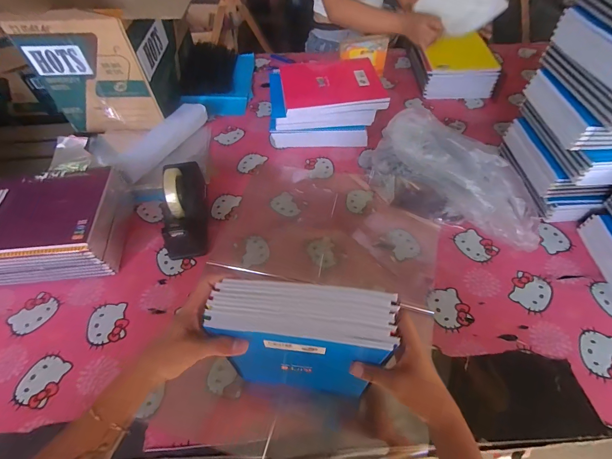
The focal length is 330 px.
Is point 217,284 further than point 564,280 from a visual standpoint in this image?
No

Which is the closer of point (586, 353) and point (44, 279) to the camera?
point (586, 353)

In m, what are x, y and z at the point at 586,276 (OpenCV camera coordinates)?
(0.563, 0.093, 0.657)

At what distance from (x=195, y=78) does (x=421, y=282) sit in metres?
0.983

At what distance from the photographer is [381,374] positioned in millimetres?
389

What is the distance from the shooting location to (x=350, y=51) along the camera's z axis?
106.9cm

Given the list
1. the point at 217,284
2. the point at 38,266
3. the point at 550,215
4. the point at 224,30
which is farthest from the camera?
the point at 224,30

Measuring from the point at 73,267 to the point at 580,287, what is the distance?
39.43 inches

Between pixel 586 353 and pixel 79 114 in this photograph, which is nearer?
pixel 586 353

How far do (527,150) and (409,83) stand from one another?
20.27 inches

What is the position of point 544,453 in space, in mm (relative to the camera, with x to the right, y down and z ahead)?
(858, 808, 1178)

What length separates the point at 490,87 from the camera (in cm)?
101.0

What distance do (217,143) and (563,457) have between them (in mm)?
1606

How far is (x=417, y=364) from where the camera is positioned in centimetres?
38.8

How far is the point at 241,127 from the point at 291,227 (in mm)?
411

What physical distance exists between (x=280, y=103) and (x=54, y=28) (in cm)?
53.6

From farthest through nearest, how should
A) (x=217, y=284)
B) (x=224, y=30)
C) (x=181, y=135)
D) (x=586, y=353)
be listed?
(x=224, y=30) → (x=181, y=135) → (x=586, y=353) → (x=217, y=284)

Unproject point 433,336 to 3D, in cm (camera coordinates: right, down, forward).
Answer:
(23.0, 19.3, 59.1)

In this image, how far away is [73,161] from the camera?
0.914 metres

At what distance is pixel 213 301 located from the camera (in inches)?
14.43

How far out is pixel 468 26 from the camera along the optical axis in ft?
3.081

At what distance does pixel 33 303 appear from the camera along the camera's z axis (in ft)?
2.136

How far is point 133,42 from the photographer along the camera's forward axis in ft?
2.574
